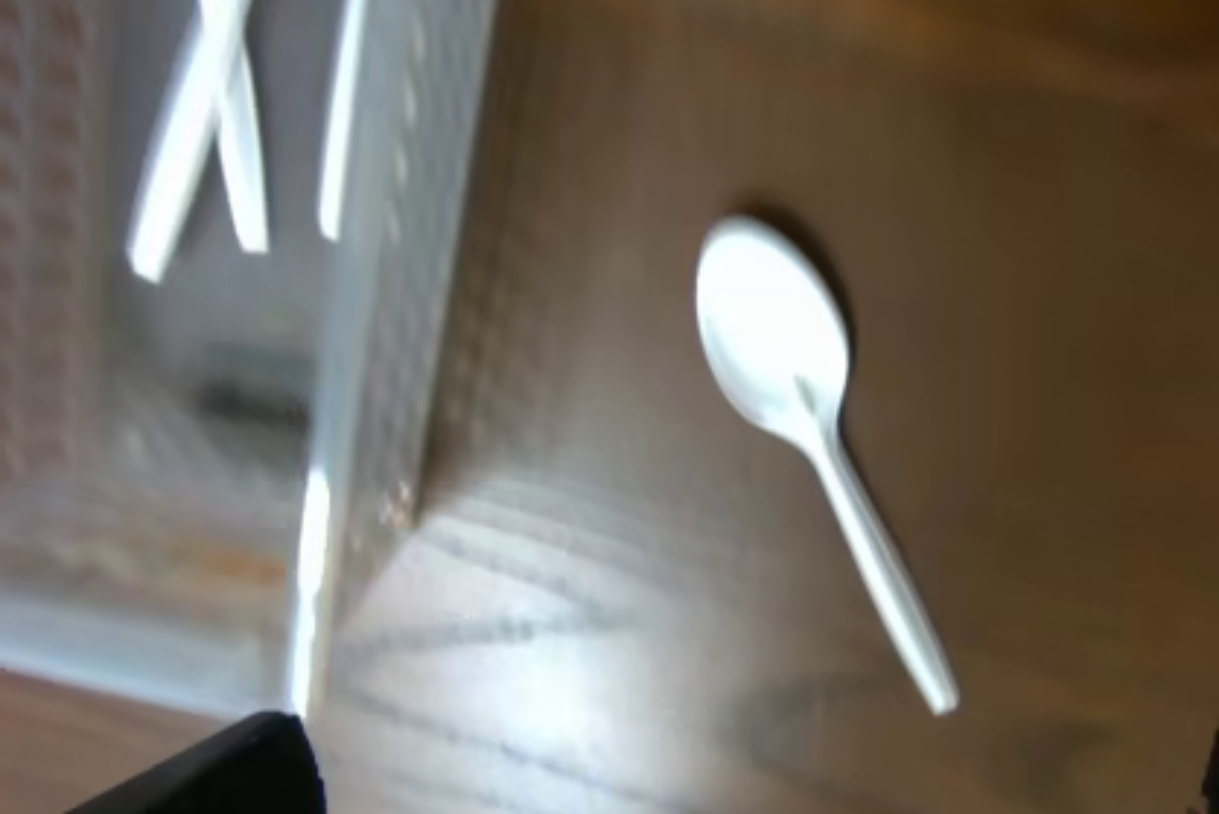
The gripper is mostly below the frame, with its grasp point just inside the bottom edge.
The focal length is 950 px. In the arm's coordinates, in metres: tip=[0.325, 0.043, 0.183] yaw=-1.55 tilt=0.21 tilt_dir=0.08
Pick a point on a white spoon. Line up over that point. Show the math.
White spoon: pixel (774, 339)
Where the gripper would land: (755, 415)
Gap right in the image ≈ 0.004 m
Gap up in the image ≈ 0.023 m
Image right, in the arm's axes = (cos(yaw), sin(yaw)) = (cos(-1.55), sin(-1.55)) = (0.021, -1.000)
Image up, in the arm's axes = (-sin(yaw), cos(yaw)) = (1.000, 0.021)
Move = gap right * image right + gap up * image up = 0.004 * (0.021, -1.000) + 0.023 * (1.000, 0.021) = (0.023, -0.004) m
Goal = tip + move = (0.325, 0.043) + (0.023, -0.004) = (0.348, 0.039) m
Distance to move = sqrt(0.023^2 + (-0.004)^2) = 0.023 m
Lined up before the move (within 0.02 m)? 0.023 >= 0.02, so no
